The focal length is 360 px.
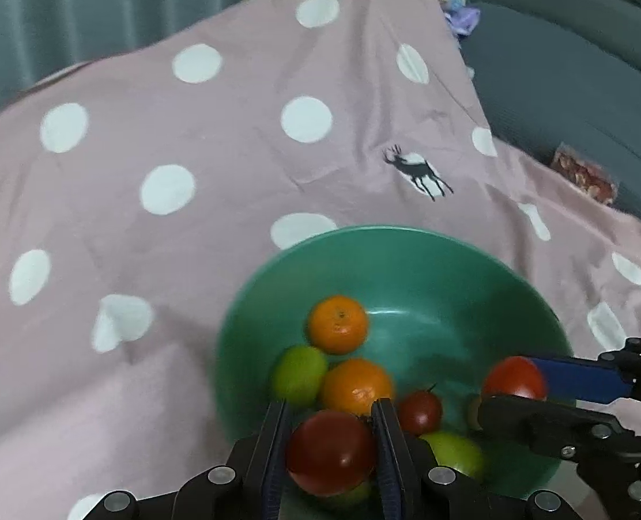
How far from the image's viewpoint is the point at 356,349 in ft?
0.82

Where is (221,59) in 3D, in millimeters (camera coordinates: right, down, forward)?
(-138, -287, 431)

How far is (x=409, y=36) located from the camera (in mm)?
455

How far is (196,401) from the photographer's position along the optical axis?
0.654ft

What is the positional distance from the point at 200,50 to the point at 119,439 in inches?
18.96

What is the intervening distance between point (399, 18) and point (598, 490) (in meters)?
0.58

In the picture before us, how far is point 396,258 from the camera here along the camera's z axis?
259 mm

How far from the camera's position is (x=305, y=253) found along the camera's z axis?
0.776ft

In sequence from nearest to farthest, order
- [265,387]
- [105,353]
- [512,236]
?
[265,387] < [105,353] < [512,236]

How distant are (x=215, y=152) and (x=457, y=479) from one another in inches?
17.18

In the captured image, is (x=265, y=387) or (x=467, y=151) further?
(x=467, y=151)

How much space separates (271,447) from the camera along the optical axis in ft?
0.28

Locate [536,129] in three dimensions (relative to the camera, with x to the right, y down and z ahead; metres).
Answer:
(0.359, -0.237, 0.496)

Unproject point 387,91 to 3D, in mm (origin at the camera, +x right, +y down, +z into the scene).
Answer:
(89, -240, 454)

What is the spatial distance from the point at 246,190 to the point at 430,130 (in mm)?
275

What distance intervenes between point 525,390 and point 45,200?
0.49 m

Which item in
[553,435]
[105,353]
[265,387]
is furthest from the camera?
[105,353]

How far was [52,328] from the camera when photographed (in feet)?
0.89

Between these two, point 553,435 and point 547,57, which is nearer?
point 553,435

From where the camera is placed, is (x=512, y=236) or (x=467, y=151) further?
(x=467, y=151)

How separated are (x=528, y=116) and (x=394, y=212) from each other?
13.86 inches

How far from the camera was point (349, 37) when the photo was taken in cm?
44.3

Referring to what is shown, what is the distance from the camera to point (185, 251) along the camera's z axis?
1.126 ft
